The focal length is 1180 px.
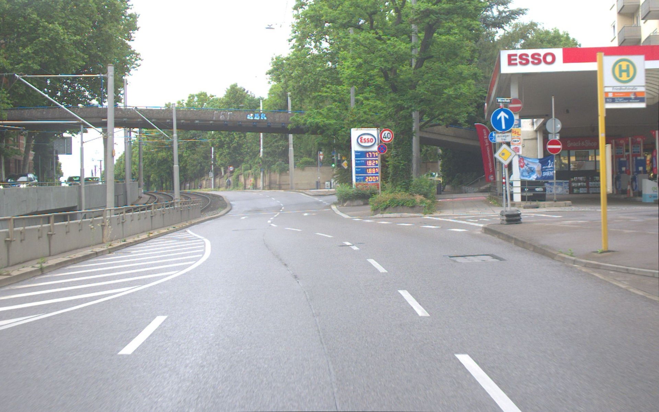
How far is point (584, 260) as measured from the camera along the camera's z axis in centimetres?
1934

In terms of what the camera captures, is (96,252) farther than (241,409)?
Yes

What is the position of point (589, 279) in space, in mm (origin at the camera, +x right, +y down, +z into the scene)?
(3883, 1150, 17405)

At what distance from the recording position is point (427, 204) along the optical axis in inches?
1786

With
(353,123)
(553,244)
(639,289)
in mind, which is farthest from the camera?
(353,123)

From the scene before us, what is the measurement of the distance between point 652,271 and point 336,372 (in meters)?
9.01

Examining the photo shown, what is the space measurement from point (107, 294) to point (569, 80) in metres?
39.6

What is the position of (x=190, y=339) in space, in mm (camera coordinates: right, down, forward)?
(-1344, 1343, 11577)

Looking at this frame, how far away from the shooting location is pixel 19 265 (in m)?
20.4

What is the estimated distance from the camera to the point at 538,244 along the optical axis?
75.9ft

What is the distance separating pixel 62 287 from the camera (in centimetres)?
1738

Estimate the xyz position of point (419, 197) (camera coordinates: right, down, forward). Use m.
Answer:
(3.58, -0.18, 45.85)

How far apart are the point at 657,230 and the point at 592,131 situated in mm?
53542

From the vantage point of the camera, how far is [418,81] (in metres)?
49.6

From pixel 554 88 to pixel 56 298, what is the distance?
143 feet

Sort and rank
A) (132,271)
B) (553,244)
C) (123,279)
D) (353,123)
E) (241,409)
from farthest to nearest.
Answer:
(353,123) > (553,244) > (132,271) > (123,279) > (241,409)

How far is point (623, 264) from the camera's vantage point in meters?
18.2

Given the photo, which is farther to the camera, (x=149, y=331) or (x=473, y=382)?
(x=149, y=331)

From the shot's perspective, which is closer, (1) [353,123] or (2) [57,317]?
(2) [57,317]

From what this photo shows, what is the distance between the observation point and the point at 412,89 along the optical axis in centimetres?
4864

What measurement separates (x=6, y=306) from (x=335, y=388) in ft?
23.4

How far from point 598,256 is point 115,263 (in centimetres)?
915

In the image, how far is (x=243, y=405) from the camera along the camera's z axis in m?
8.17
